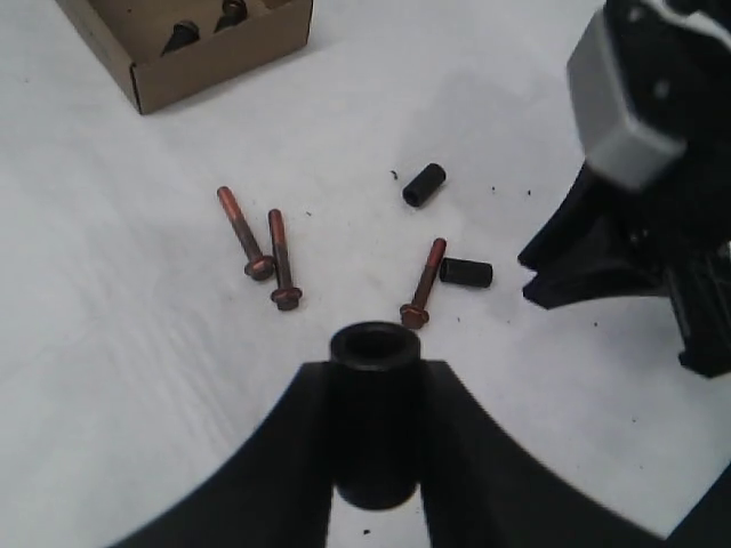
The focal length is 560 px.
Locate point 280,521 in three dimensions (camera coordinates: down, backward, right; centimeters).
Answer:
(3.1, -6.4, -1.0)

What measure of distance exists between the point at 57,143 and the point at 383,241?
22.9 centimetres

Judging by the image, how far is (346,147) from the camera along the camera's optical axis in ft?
1.421

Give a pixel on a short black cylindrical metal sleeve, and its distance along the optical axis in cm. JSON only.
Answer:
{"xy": [375, 457], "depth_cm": 10.8}

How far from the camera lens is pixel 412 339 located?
0.368 feet

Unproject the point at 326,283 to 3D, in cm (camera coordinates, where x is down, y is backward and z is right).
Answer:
(2.3, -37.8, -2.7)

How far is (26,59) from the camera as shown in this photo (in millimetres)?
403

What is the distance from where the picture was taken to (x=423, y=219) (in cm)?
42.0

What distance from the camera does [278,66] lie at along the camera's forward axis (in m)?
0.452

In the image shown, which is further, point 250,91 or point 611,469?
point 250,91

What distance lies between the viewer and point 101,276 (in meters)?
0.347

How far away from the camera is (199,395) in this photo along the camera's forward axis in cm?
32.8

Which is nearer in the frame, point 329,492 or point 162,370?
point 329,492

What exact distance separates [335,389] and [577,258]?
207 millimetres

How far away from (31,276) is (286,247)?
0.151m

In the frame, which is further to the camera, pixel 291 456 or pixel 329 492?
pixel 329 492

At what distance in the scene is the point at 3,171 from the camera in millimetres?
363

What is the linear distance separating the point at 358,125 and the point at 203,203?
0.138 m
